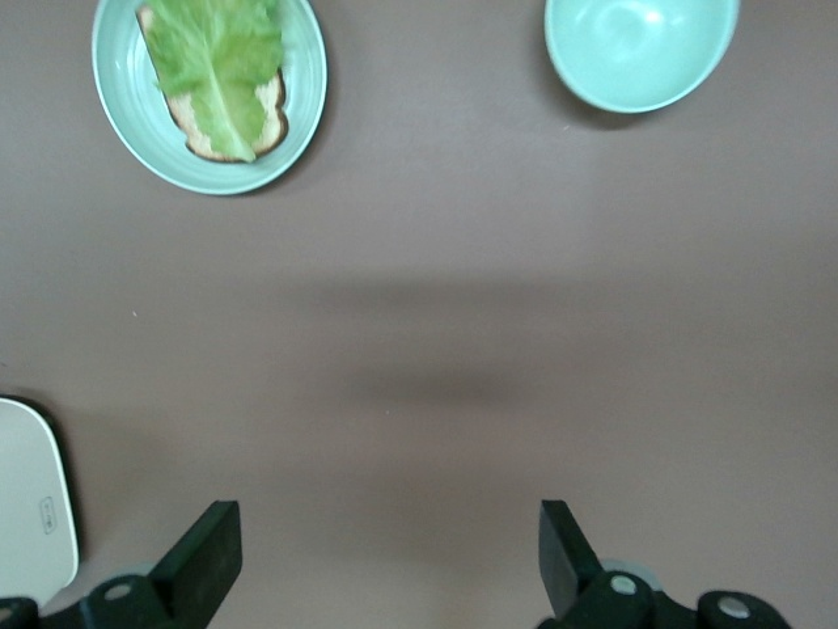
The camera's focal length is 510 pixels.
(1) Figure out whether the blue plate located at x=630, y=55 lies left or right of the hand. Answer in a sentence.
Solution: Aligning the TCP with the blue plate located at x=630, y=55 requires a shift to the right.
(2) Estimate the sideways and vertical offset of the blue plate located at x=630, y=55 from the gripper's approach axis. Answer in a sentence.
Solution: The sideways and vertical offset from the gripper's axis to the blue plate located at x=630, y=55 is 7.0 inches to the right and 10.0 inches up.
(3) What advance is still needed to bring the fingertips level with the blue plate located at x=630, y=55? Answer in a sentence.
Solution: Moving straight along its axis, the tool tip reaches the level of the blue plate located at x=630, y=55 after 10.6 inches.
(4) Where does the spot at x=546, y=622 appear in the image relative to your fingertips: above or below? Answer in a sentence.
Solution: The spot at x=546, y=622 appears below the fingertips in the image.
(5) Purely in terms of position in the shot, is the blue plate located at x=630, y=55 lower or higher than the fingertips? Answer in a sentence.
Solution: The blue plate located at x=630, y=55 is higher in the shot.
